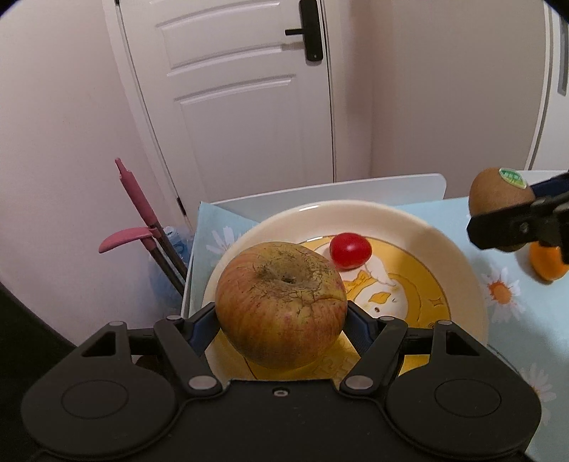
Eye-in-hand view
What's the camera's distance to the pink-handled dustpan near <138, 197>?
The depth is 34 cm.

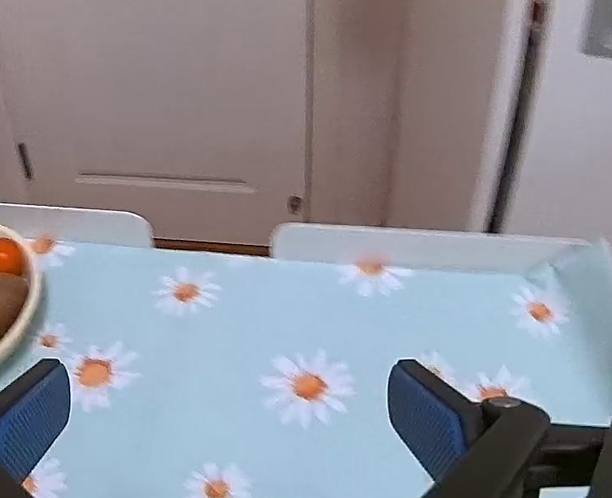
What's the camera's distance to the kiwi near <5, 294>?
The depth is 42 cm.

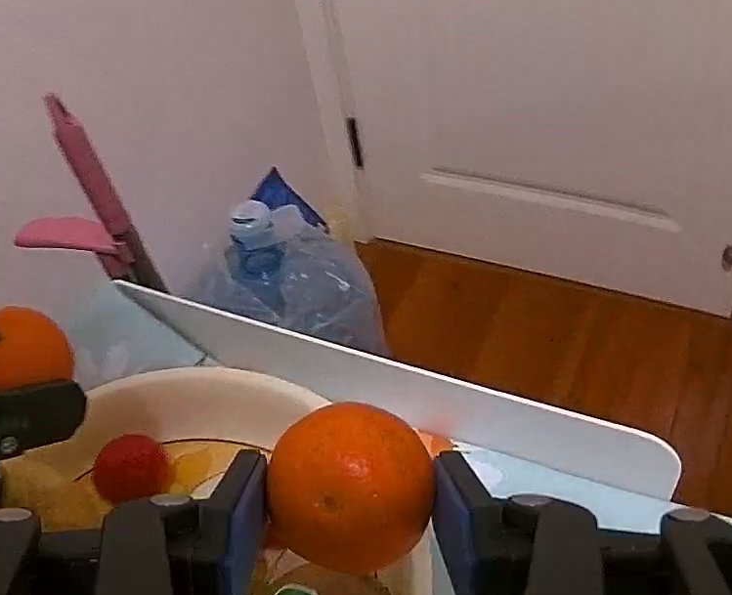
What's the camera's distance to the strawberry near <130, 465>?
The depth is 28 cm.

